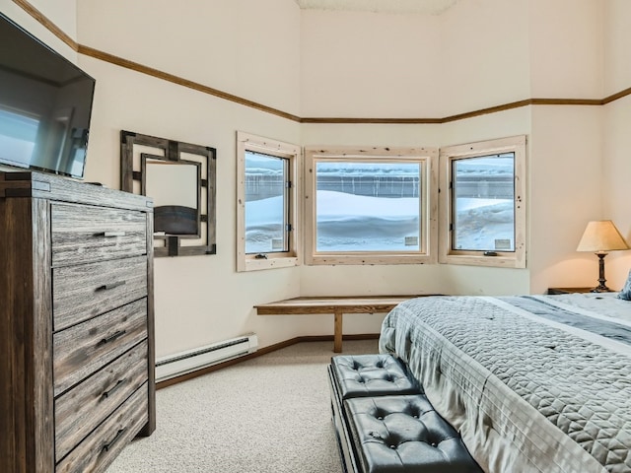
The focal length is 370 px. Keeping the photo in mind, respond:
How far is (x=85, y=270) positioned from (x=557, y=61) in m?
4.25

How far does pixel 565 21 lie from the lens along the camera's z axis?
350 cm

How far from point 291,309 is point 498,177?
8.36ft

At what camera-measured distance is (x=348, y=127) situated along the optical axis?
4066mm

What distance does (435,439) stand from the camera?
4.58ft

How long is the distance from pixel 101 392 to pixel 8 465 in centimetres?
43

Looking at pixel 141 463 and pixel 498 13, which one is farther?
pixel 498 13

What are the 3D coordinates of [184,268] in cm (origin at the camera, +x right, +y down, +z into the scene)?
(-109, 27, 305)

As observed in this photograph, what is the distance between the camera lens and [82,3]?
252cm

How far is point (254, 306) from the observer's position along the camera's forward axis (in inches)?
142

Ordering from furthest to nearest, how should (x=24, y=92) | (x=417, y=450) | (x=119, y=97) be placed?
1. (x=119, y=97)
2. (x=24, y=92)
3. (x=417, y=450)

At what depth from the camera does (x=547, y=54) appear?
350 centimetres

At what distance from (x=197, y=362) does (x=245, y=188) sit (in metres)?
1.67

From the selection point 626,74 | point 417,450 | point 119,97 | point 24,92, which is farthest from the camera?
point 626,74

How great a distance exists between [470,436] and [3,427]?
161cm

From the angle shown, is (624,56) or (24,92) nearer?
(24,92)

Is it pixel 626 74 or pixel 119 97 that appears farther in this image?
pixel 626 74

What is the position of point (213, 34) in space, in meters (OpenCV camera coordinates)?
(-0.90, -1.78, 3.23)

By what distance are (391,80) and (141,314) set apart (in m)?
3.49

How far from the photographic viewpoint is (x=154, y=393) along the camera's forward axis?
2.21 meters

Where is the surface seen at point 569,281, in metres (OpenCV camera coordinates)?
(2.46, 0.43, 3.55)

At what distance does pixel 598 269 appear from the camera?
11.2 ft

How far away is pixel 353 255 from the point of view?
13.6 feet
